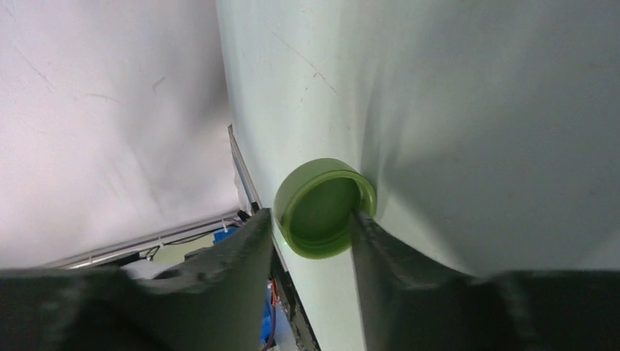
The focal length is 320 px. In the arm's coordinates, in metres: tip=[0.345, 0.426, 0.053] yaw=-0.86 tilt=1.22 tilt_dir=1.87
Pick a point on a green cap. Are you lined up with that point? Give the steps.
Green cap: pixel (325, 208)
Going straight down, the gripper lands at: (311, 212)
Gap right in the image ≈ -0.002 m
Gap up in the image ≈ -0.001 m
Image right, in the arm's axes = (cos(yaw), sin(yaw)) = (cos(-0.86), sin(-0.86)) = (0.652, -0.758)
Image up, in the arm's axes = (-sin(yaw), cos(yaw)) = (0.758, 0.652)
Move = gap right × image right + gap up × image up = -0.002 × (0.652, -0.758) + (-0.001) × (0.758, 0.652) = (-0.002, 0.001) m
Target = tip + move = (0.345, 0.426) + (-0.002, 0.001) = (0.343, 0.427) m
Length of the move = √((-0.002)² + 0.001²) = 0.002 m
Lined up (within 0.02 m)? 0.002 < 0.02, so yes
